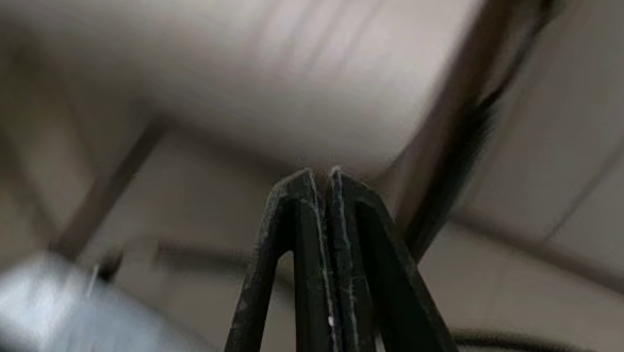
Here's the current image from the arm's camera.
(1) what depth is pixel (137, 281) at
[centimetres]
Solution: approx. 103.7 centimetres
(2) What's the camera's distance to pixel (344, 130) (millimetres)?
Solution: approx. 270 millimetres
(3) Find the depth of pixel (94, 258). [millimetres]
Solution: approx. 1020 millimetres
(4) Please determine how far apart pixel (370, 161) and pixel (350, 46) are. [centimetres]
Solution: approx. 4.6 centimetres
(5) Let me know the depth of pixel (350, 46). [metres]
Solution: approx. 0.275 metres
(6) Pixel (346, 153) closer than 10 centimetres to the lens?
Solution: no
